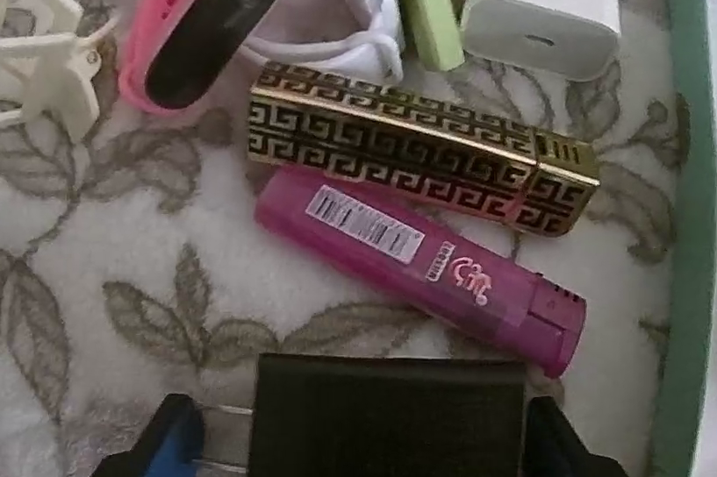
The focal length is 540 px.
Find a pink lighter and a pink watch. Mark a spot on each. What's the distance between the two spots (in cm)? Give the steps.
Pink lighter: pixel (415, 272), depth: about 11.7 cm
Pink watch: pixel (204, 16), depth: about 11.0 cm
Gap in the image plane: about 7.5 cm
Depth gap = 11.7 - 11.0 = 0.7 cm
Straight-line distance = sqrt(gap in the image plane^2 + depth gap^2) = sqrt(7.5^2 + 0.7^2) = 7.5 cm
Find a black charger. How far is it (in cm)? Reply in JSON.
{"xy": [389, 455], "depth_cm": 9.4}
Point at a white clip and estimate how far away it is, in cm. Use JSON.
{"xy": [20, 51], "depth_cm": 10.5}
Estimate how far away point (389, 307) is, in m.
0.126
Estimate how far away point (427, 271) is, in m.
0.117
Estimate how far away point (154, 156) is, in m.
0.138
